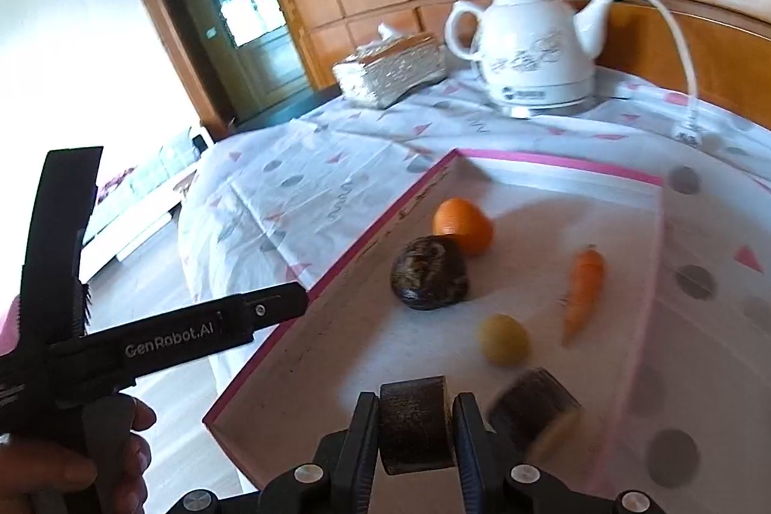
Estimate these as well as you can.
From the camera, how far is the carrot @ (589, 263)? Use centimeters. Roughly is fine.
19 cm
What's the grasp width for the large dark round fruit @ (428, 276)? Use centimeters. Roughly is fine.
5 cm
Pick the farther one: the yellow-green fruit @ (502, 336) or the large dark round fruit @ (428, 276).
the large dark round fruit
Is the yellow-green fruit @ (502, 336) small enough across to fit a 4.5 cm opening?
yes
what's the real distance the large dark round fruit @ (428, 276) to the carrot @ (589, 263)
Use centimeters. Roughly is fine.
9 cm
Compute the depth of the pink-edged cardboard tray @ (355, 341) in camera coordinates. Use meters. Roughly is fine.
0.22 m
